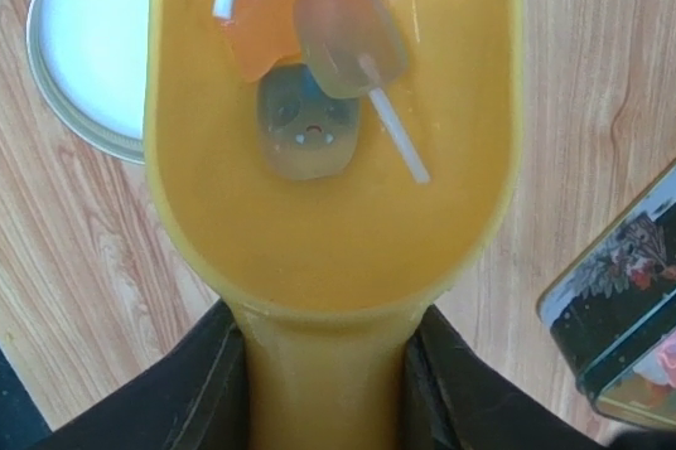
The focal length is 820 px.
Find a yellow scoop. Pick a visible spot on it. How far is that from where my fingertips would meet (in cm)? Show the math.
Where the fingertips would meet: at (317, 299), depth ≈ 14.9 cm
Yellow scoop: at (328, 256), depth ≈ 12.4 cm
Forward = object depth - fingertip depth = 12.4 - 14.9 = -2.5 cm
Right of the fingertips ≈ 0.2 cm
Down from the fingertips ≈ -0.9 cm
Straight-line distance = √(forward² + right² + down²) = √((-2.5)² + 0.2² + (-0.9)²) = 2.7 cm
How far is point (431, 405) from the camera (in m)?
0.088
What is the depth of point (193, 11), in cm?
13.0
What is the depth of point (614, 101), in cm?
30.0
